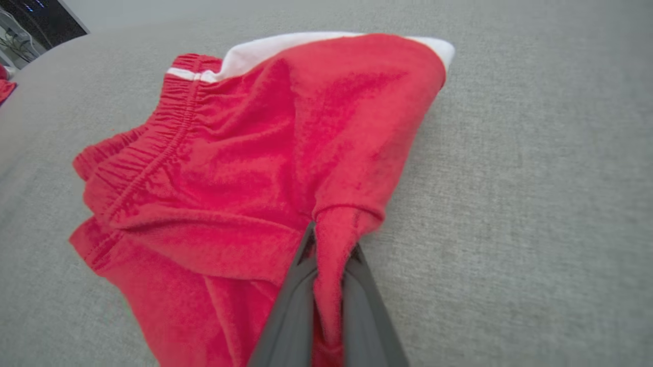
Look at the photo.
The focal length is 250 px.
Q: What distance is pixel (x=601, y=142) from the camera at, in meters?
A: 0.116 meters.
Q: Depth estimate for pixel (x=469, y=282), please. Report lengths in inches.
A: 3.9 inches.
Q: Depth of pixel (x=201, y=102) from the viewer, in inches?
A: 5.5 inches.
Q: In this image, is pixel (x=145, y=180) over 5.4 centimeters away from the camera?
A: Yes.
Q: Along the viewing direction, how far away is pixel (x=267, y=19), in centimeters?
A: 28.0 centimeters.
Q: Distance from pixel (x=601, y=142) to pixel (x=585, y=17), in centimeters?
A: 14.6 centimeters.
